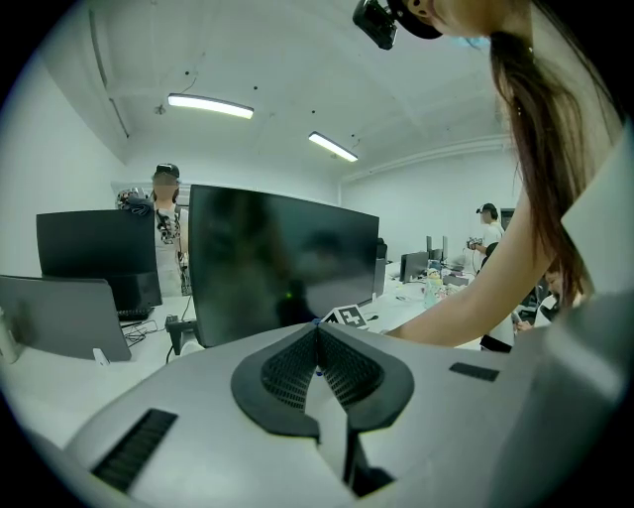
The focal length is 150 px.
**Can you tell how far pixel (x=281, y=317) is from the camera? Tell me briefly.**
About 1.2 feet.

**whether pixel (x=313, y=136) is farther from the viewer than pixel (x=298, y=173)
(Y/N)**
N

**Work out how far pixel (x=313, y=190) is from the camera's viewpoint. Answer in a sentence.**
Its depth is about 12.3 feet.

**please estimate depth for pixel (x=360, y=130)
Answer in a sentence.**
The camera is 8.3 feet from pixel (x=360, y=130).

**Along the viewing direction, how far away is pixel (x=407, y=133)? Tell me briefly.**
Estimated at 7.6 feet.

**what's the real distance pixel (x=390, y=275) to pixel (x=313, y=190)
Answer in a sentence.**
It's about 10.1 feet.

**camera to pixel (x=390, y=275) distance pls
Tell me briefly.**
Roughly 4.5 feet.

